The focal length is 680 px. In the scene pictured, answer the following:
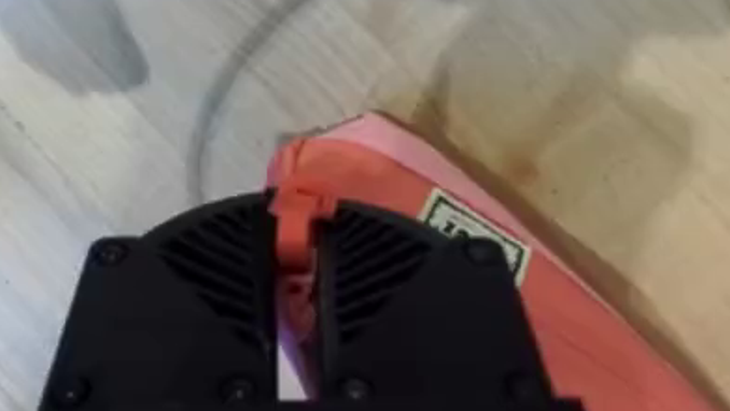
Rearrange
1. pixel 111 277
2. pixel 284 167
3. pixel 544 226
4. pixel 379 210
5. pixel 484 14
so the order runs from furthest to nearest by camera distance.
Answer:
pixel 544 226, pixel 484 14, pixel 284 167, pixel 379 210, pixel 111 277

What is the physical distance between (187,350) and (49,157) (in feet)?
0.597

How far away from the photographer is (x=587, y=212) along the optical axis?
0.842ft

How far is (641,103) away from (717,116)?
0.024 m

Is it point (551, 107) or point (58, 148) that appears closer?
point (551, 107)

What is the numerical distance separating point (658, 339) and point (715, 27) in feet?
0.372

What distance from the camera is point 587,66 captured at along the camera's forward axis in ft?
0.787

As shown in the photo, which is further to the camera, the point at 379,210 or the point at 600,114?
the point at 600,114

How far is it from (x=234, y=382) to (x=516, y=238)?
0.114 meters

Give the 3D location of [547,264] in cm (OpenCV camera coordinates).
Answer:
(5.6, 1.8, 22.1)

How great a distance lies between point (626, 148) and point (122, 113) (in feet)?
0.625

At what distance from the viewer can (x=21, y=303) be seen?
30.5 centimetres

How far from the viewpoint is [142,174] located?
275 millimetres

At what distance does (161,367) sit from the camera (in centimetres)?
13.1

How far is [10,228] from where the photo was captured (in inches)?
11.52

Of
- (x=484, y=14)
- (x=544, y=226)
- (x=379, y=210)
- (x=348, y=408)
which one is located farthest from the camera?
(x=544, y=226)

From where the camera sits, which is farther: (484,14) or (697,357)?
(697,357)

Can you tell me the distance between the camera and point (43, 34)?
261 millimetres

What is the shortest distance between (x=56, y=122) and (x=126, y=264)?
148mm

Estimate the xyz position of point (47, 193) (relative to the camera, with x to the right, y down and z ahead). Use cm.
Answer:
(-13.8, -0.5, 28.4)

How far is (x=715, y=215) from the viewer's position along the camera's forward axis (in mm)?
251

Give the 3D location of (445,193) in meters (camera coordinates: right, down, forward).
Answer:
(0.024, -0.004, 0.215)

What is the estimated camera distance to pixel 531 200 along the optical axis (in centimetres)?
25.8
